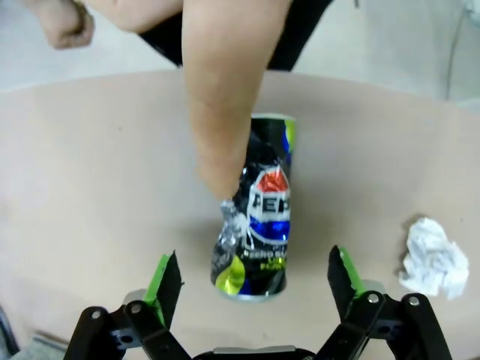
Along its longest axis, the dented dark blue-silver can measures 10.3 cm.
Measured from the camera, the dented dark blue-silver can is 15.3 cm away.
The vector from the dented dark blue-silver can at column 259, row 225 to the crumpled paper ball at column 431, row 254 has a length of 13.1 cm.
